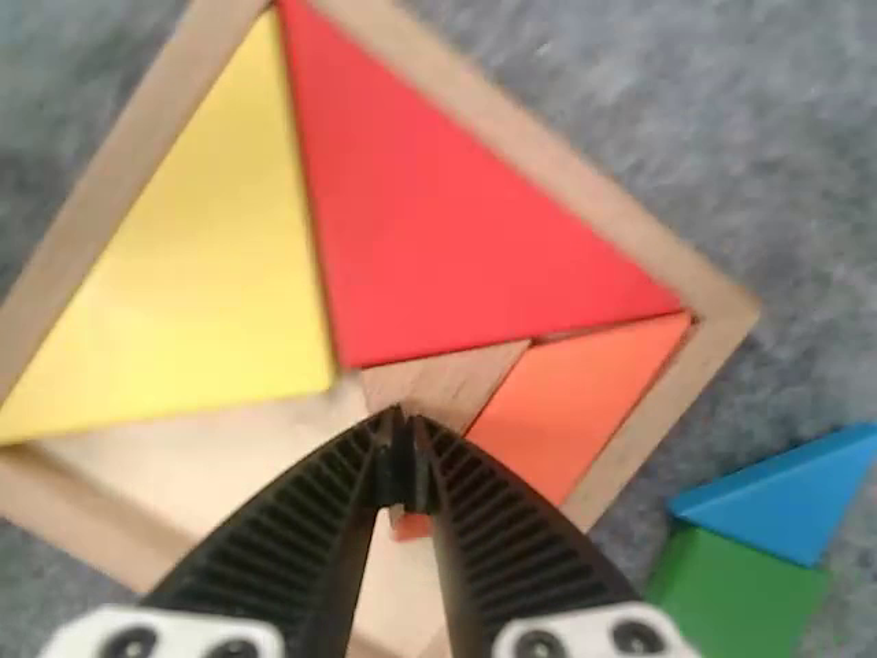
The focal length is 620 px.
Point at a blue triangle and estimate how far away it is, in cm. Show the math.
Pixel: (788, 494)
Edges: (769, 459), (812, 565)
Apparent span = sqrt((812 - 769)^2 + (565 - 459)^2) = 114 px
True span: about 2.6 cm
Depth = focal length * true span / apparent span = 620 * 2.6 / 114 = 14.1 cm
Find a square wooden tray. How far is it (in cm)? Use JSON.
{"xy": [720, 318], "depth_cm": 12.3}
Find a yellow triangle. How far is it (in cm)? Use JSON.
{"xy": [206, 274], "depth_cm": 11.5}
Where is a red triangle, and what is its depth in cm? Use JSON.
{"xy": [439, 233], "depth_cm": 11.5}
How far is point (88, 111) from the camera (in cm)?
11.8
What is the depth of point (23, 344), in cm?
11.6
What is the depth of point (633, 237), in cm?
11.8
